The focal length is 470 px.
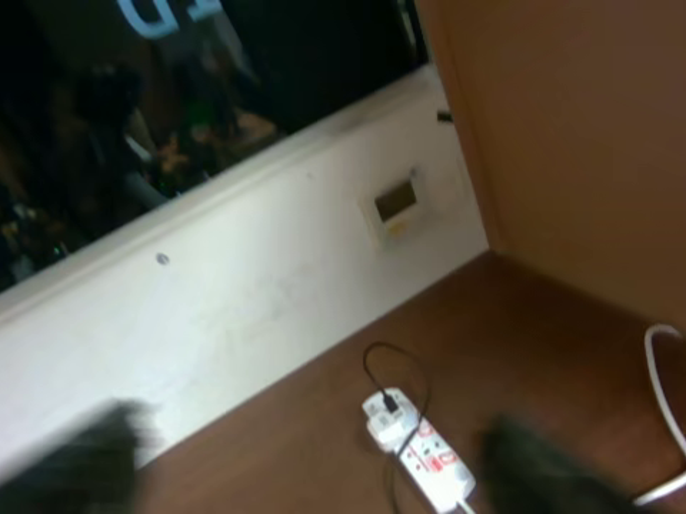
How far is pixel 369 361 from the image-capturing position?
0.85 m

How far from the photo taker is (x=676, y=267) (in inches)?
24.30

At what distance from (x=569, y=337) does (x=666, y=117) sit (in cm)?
36.6

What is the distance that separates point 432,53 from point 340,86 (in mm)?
158

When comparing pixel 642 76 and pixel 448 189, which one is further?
pixel 448 189

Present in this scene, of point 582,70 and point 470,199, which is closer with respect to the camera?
point 582,70

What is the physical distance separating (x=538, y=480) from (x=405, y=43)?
2.813 feet

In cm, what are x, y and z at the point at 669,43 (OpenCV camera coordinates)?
(30.9, -20.3, 45.6)

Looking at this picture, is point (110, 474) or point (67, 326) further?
point (67, 326)

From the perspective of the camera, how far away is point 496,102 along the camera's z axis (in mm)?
723

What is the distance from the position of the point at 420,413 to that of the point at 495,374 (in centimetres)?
13.1

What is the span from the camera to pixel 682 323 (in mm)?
667

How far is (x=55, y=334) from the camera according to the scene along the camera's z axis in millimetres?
681

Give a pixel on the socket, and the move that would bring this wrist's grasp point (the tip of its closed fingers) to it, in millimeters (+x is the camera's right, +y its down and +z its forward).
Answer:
(426,446), offset (120, 225, 550)

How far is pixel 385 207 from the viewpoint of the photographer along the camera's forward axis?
851 millimetres

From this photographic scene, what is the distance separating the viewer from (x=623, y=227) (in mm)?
654

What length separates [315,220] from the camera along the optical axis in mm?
803

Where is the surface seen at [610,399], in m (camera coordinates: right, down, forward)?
(0.358, 0.191, 0.643)
